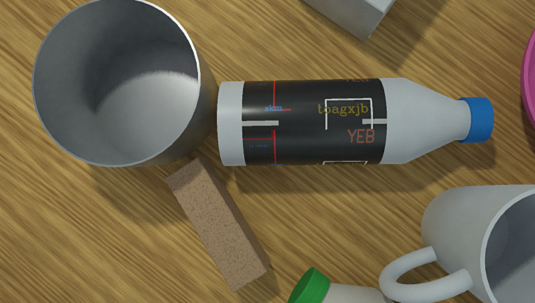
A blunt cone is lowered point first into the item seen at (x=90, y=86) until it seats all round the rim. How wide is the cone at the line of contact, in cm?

Approx. 10 centimeters

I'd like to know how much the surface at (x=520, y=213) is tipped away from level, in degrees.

Approx. 86°

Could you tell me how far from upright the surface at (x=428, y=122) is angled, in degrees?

Approx. 64°

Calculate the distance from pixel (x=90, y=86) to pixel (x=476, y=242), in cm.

Approx. 27 centimeters

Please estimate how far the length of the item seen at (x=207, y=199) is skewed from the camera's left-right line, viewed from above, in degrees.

Approx. 58°

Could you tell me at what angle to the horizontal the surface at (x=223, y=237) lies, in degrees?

Approx. 0°

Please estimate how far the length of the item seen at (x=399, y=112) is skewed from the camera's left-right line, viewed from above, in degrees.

Approx. 1°

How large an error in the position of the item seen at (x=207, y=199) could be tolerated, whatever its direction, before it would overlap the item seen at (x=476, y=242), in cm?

Approx. 7 centimeters

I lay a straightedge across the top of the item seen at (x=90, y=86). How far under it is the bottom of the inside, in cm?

Approx. 7 centimeters

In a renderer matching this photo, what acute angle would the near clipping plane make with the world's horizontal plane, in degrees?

Approx. 4°

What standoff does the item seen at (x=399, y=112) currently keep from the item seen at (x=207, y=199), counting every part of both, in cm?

Approx. 1 centimeter

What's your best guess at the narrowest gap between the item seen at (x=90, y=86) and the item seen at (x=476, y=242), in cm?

Approx. 14 centimeters

